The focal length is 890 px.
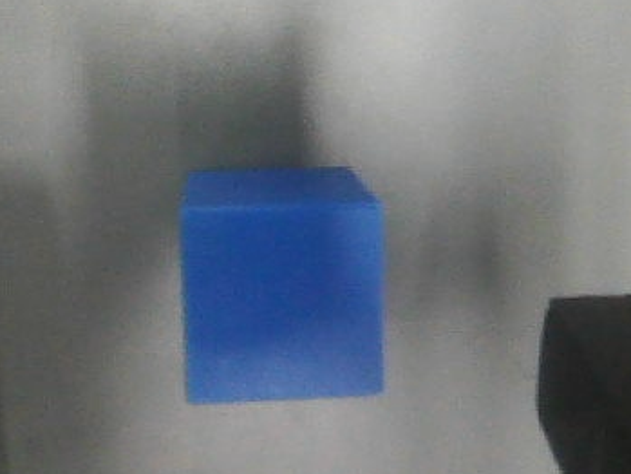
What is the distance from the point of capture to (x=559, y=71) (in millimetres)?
194

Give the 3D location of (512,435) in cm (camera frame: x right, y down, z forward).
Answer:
(4.4, 4.4, 21.4)

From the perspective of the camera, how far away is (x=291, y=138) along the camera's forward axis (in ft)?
0.615

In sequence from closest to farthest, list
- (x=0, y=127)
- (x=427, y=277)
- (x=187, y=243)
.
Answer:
(x=187, y=243)
(x=0, y=127)
(x=427, y=277)

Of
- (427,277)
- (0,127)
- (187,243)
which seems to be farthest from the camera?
(427,277)

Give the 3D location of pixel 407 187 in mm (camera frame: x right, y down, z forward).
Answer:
(20, -11, 195)

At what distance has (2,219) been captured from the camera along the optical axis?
182mm

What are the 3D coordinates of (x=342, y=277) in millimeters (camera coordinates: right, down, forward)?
(5, 7, 156)

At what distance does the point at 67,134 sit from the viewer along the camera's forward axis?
0.588ft

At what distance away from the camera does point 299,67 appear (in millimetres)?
184

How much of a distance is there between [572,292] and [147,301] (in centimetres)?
9.4

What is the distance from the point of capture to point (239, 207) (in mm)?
151

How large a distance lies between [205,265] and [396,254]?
0.192 ft

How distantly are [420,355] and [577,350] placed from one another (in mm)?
97

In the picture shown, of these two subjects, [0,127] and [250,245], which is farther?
[0,127]

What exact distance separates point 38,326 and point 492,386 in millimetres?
101

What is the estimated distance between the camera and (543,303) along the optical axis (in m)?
0.207

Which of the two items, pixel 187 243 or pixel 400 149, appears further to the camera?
pixel 400 149

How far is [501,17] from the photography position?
189 mm

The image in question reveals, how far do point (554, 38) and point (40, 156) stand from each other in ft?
0.364

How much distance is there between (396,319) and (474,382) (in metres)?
0.024

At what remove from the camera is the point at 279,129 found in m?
0.186

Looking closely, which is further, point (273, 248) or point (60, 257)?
point (60, 257)
